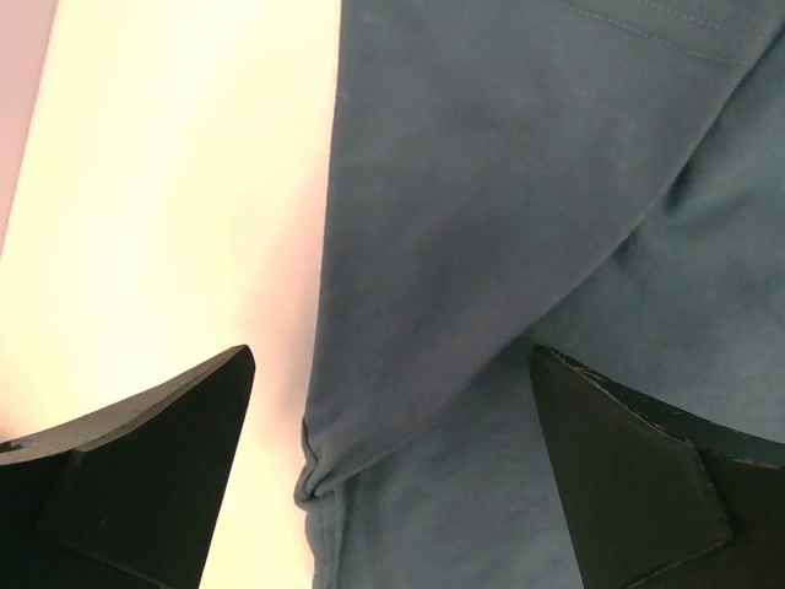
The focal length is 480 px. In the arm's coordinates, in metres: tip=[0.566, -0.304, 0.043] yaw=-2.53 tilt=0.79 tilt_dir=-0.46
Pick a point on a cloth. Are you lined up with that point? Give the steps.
Cloth: pixel (557, 174)
Where the gripper would land if lowered straight down: (417, 339)
Offset right in the picture: about 0.043 m
Offset up in the picture: about 0.056 m
Picture right, in the arm's axes = (cos(yaw), sin(yaw)) = (cos(-2.53), sin(-2.53)) = (-0.819, -0.574)
Picture up, in the arm's axes = (-sin(yaw), cos(yaw)) = (0.574, -0.819)
Move = offset right * picture right + offset up * picture up = 0.043 * (-0.819, -0.574) + 0.056 * (0.574, -0.819) = (-0.003, -0.071) m
Goal = tip + move = (0.566, -0.304) + (-0.003, -0.071) = (0.563, -0.375) m
Distance to move = sqrt((-0.003)^2 + (-0.071)^2) = 0.071 m
Lined up (within 0.02 m)? 0.071 >= 0.02, so no
